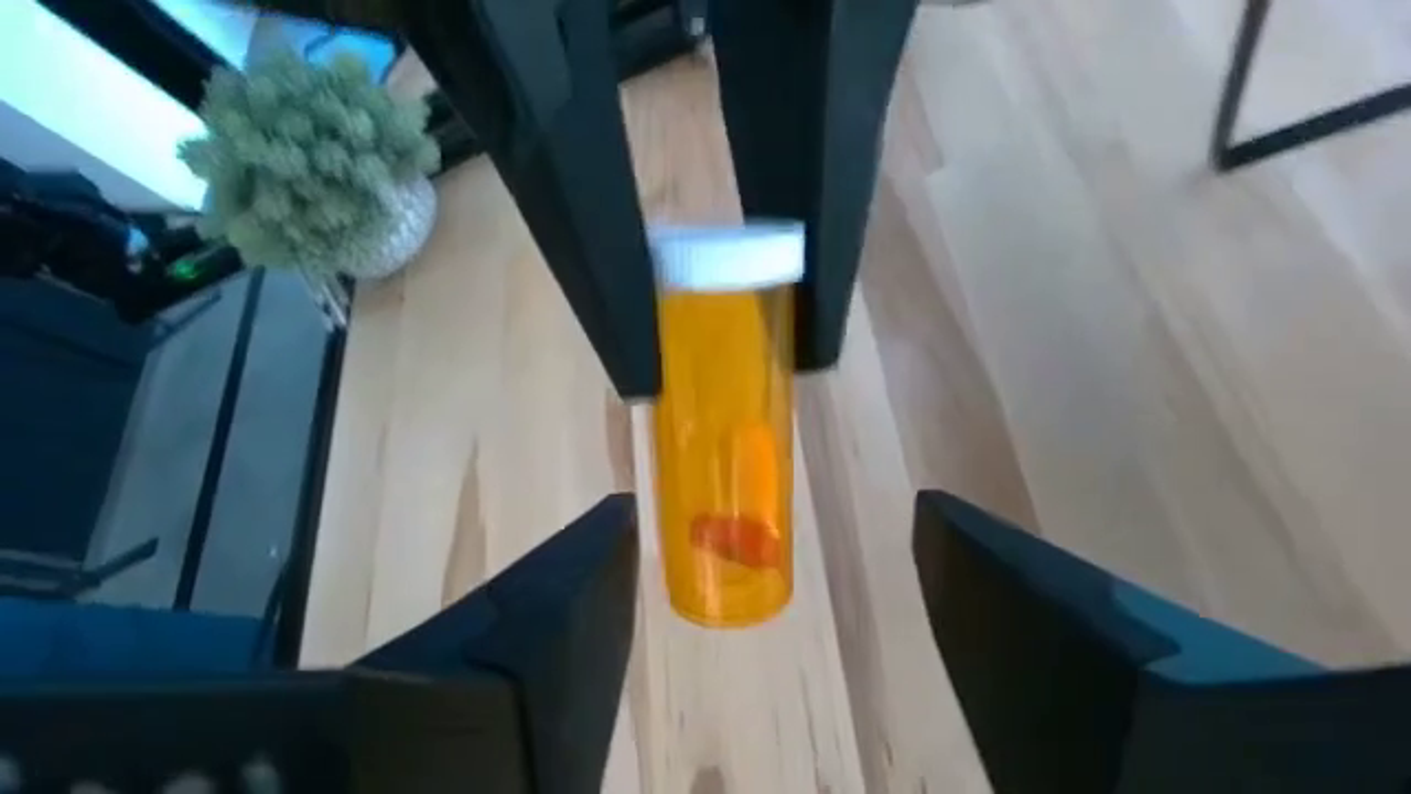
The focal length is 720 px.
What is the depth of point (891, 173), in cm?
37.1
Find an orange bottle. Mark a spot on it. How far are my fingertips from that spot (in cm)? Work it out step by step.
Where the fingertips would meet: at (788, 519), depth ≈ 10.9 cm
Orange bottle: at (728, 451), depth ≈ 9.6 cm
Forward = object depth − fingertip depth = 9.6 − 10.9 = -1.3 cm
Right of the fingertips ≈ -0.9 cm
Down from the fingertips ≈ -1.1 cm
Total distance = √(forward² + right² + down²) = √((-1.3)² + (-0.9)² + (-1.1)²) = 1.9 cm
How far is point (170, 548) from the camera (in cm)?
193.9
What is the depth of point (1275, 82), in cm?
30.5
